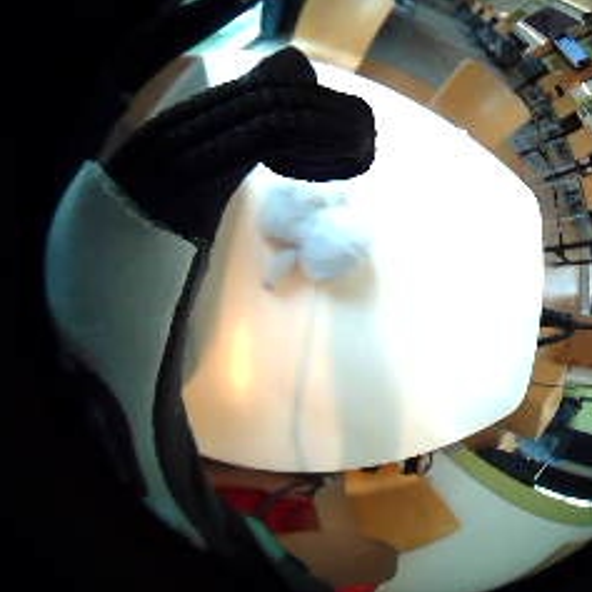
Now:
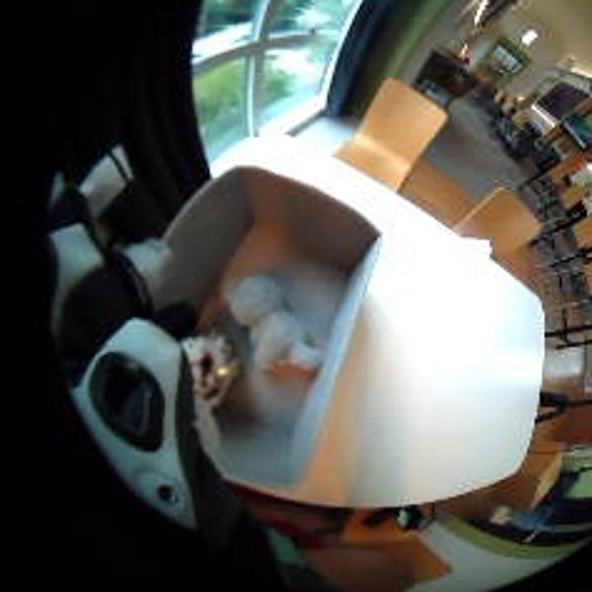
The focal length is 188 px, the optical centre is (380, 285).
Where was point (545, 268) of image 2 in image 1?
[539, 180]
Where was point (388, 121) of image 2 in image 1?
[327, 20]
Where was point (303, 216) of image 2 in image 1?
out of view
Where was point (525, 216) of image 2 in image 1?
[507, 96]
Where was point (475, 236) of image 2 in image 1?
[450, 122]
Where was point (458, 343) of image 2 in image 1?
[416, 226]
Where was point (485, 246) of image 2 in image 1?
[464, 134]
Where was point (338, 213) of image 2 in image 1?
out of view
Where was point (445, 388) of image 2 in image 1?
[399, 295]
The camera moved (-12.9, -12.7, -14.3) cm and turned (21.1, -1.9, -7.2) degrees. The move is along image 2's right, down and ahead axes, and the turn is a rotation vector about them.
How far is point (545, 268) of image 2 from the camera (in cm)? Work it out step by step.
Match in image 1: (539, 180)
Lens distortion: too large to triangulate
Depth ≈ 212.6 cm
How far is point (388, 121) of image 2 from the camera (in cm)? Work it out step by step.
Match in image 1: (327, 20)
Lens distortion: too large to triangulate
Depth ≈ 81.2 cm
